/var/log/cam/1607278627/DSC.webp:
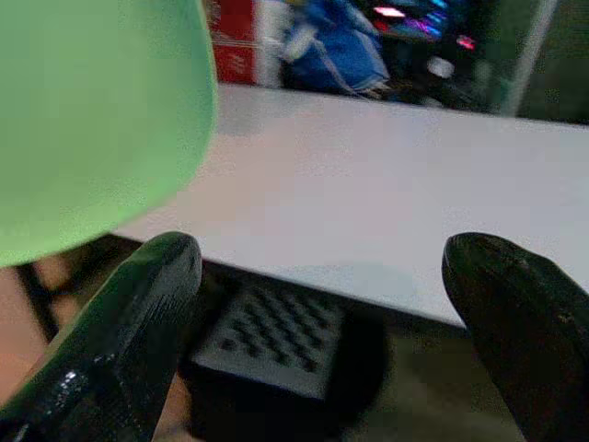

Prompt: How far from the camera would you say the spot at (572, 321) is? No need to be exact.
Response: 6 centimetres

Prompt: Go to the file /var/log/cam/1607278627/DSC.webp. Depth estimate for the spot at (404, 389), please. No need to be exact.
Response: 94 centimetres

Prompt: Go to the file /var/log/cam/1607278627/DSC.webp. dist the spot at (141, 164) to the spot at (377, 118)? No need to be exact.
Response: 67 centimetres

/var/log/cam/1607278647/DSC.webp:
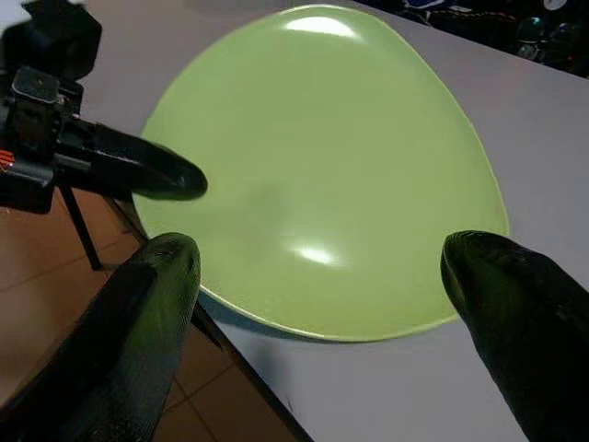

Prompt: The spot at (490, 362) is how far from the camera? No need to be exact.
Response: 8 centimetres

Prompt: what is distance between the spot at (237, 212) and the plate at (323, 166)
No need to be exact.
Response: 7 centimetres

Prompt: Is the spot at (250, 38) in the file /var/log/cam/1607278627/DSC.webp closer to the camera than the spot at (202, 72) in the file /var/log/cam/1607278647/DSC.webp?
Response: No

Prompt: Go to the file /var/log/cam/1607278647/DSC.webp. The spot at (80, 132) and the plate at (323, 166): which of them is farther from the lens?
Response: The plate at (323, 166)

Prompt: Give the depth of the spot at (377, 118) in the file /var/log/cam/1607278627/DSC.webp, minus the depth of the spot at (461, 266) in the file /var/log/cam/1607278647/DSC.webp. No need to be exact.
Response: 70 centimetres

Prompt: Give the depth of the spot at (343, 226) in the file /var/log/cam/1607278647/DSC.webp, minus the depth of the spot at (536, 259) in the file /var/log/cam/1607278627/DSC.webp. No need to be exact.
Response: 15 centimetres

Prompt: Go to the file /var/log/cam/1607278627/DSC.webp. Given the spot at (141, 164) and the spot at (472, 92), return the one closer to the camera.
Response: The spot at (141, 164)

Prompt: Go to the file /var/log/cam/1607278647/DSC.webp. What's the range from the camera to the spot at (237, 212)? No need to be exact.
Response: 22 centimetres

